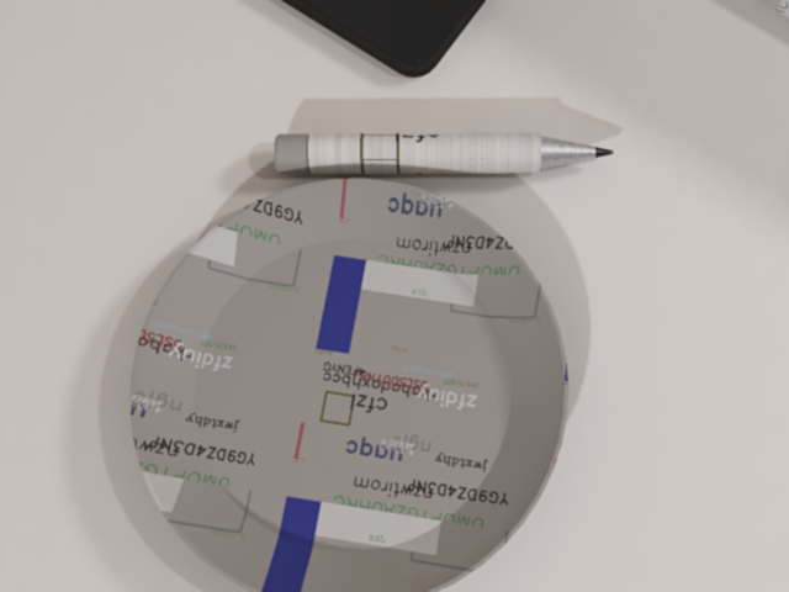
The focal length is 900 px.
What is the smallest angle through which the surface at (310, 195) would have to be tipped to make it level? Approx. 40°.
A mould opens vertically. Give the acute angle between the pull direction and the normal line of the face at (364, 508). Approx. 0°.
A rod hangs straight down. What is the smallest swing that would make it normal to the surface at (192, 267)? Approx. 40°.
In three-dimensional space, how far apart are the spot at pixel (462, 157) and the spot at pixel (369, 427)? Approx. 104 millimeters.
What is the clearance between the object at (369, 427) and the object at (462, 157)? Approx. 9 millimeters.
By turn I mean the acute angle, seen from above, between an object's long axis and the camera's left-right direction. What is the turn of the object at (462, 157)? Approx. 0°.
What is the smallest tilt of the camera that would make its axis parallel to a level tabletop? Approx. 74°.
